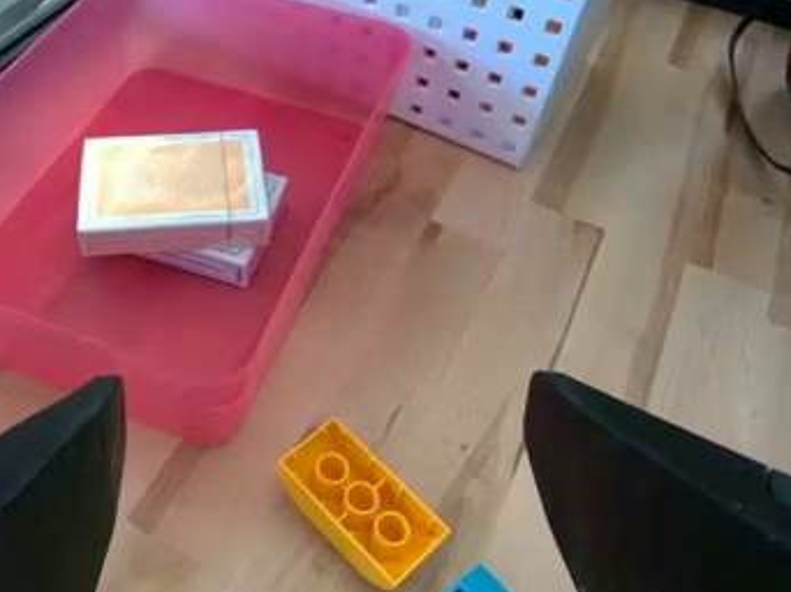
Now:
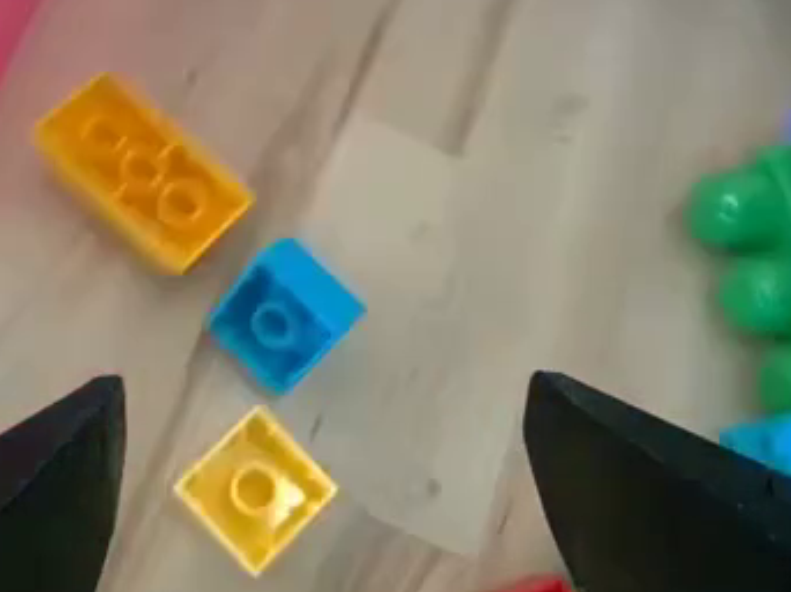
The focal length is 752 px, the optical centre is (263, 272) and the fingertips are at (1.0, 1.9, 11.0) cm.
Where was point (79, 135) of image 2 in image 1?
[313, 468]
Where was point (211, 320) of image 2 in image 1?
out of view
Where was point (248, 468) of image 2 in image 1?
out of view
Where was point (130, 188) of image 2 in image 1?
[350, 515]
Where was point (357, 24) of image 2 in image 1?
[523, 379]
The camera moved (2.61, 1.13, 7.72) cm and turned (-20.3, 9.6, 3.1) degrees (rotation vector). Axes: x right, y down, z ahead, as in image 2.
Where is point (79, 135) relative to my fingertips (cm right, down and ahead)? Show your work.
In image 1: (313, 468)
Lens distortion: small
Without the rotation = (313, 468) rotated by (20.3, -9.6, -3.1) degrees = (189, 197)
Disparity in x = 189 − 79 = 110 px
Pixels from centre = 189 − 263 = -74 px
Depth = (focal length × move right − pixels from centre × move ahead) ÷ disparity = (752 × 2.61 − (-74) × 7.72) ÷ 110 = (1962.72 − (-571.28)) ÷ 110 = 2534 ÷ 110 = 23.0 cm
Right of the camera = (x − centre x) × depth ÷ focal length = (79 − 263) × 23.0 ÷ 752 = -5.6 cm
Down from the camera = (y − centre y) × depth ÷ focal length = (135 − 272) × 23.0 ÷ 752 = -4.2 cm
Offset = (right, down, depth) − fingertips = (-5.6, -4.2, 23.0) − (1.0, 1.9, 11.0) = (-6.6, -6.1, 12.0) cm
Between the fingers? no
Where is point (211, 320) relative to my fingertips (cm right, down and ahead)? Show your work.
In image 1: out of view, so can't triangulate
Depth by eye ≈ 22.1 cm
Right of the camera = (x − centre x) × depth ÷ focal length = (211 − 263) × 22.1 ÷ 752 = -1.5 cm
Down from the camera = (y − centre y) × depth ÷ focal length = (320 − 272) × 22.1 ÷ 752 = 1.4 cm
Offset = (right, down, depth) − fingertips = (-1.5, 1.4, 22.1) − (1.0, 1.9, 11.0) = (-2.5, -0.5, 11.1) cm
Between the fingers? no
